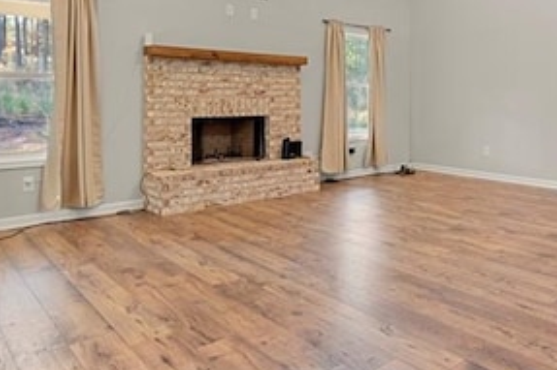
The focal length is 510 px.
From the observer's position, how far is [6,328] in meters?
3.02

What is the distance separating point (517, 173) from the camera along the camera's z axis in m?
6.05

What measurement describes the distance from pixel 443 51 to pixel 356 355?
18.6 feet

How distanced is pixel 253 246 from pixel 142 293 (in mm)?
968

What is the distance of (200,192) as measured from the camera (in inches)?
219

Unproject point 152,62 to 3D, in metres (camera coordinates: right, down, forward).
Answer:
(-1.22, -1.30, 5.58)

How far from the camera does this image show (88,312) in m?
3.10

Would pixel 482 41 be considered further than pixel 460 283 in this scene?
Yes

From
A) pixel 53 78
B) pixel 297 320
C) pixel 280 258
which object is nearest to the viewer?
pixel 297 320

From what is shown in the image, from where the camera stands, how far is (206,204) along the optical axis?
18.4ft

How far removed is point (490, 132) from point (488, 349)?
15.7ft

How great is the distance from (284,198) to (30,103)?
2535 millimetres

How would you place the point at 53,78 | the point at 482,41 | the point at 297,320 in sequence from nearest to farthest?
the point at 297,320 → the point at 53,78 → the point at 482,41

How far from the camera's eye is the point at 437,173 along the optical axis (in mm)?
7116

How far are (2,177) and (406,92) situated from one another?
5025mm

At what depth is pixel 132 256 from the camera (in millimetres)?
4085

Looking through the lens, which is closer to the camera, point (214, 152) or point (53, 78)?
point (53, 78)

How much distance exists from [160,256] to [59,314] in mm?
967

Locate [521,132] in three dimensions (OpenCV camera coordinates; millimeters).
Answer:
(3097, -635, 5934)

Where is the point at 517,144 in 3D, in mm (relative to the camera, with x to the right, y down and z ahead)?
(3066, -490, 6002)

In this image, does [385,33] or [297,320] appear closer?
[297,320]

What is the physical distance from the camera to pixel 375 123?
7.17 meters

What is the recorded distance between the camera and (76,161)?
535cm
